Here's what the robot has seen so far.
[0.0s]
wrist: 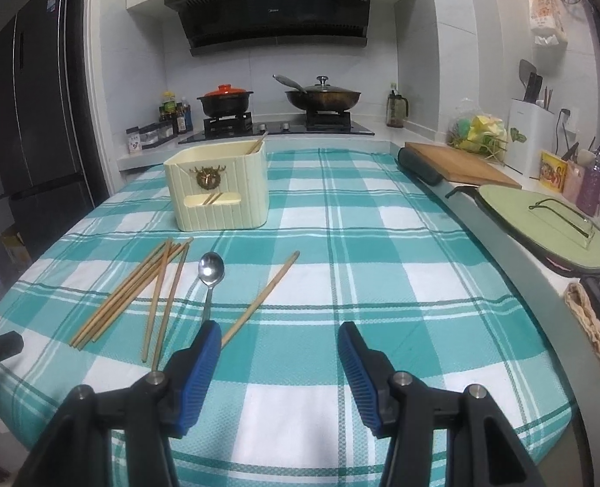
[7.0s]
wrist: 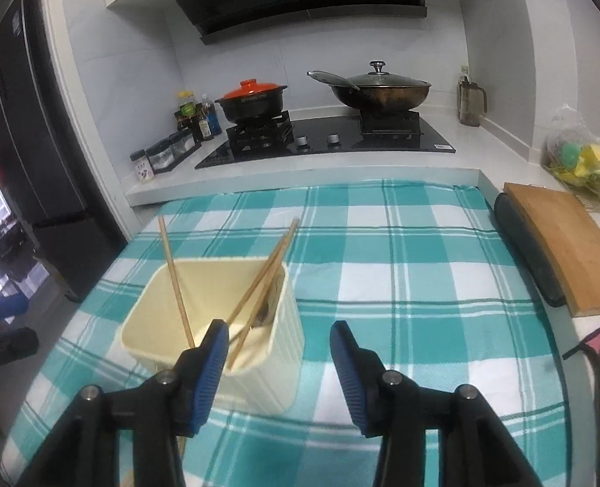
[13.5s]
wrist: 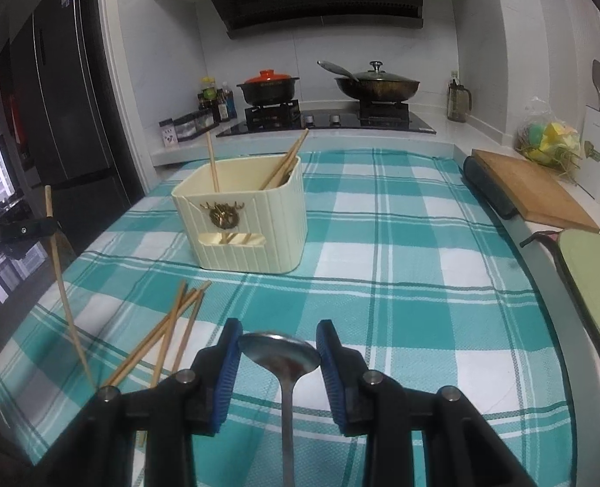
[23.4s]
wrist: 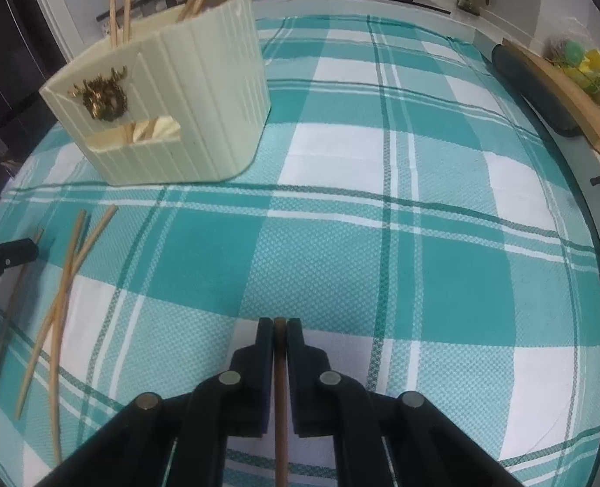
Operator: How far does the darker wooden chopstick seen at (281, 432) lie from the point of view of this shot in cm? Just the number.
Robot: 9.8
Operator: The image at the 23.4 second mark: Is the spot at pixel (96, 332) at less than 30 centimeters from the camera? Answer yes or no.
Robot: Yes
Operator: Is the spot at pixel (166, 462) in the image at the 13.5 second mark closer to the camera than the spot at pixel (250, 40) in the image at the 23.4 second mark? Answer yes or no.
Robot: Yes
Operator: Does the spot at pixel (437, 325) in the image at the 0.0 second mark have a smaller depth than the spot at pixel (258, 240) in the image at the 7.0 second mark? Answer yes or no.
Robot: Yes
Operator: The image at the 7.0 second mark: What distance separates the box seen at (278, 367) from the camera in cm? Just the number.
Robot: 20.8
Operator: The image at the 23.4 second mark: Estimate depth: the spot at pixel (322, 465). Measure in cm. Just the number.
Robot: 10.1
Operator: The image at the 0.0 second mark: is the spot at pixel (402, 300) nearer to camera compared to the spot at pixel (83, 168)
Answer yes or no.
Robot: Yes
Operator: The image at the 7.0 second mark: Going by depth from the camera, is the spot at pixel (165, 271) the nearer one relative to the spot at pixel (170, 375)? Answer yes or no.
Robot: No
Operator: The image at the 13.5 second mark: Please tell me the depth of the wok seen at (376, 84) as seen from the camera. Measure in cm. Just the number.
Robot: 73.8
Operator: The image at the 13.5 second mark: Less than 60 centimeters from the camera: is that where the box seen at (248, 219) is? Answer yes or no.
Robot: Yes
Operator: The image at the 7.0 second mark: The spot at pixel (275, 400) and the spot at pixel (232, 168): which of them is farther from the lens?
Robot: spot at pixel (232, 168)
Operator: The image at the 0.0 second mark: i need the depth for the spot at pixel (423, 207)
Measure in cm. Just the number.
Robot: 50.6
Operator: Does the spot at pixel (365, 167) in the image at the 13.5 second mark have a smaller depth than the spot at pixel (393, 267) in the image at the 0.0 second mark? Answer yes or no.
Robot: No
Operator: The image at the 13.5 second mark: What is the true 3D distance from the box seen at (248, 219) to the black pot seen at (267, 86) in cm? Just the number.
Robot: 78.4
